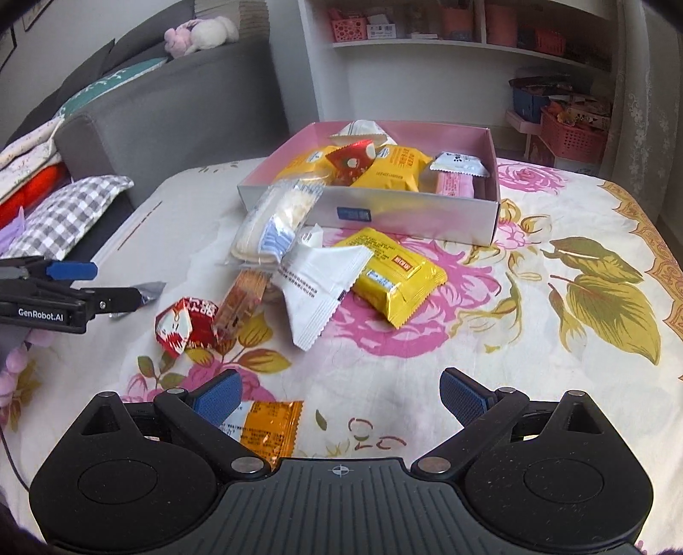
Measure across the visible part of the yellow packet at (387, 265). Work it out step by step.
True size ≈ 5.0 cm
Edge pixels: (361, 297), (404, 247)
Size in the image = √((404 − 361)² + (297 − 247)²) = 66 px
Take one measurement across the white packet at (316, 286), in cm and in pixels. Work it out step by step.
True size ≈ 4.6 cm
Edge pixels: (282, 263), (340, 302)
Size in the image = √((340 − 282)² + (302 − 263)²) = 70 px
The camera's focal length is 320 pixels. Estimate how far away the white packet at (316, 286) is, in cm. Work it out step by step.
Depth = focal length × true size / size in the image = 320 × 4.6 / 70 = 21.0 cm
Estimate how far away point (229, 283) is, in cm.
27.5
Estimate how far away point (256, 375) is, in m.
0.21
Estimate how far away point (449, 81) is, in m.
0.94
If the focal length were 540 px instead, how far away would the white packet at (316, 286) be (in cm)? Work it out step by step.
Depth = focal length × true size / size in the image = 540 × 4.6 / 70 = 35.5 cm
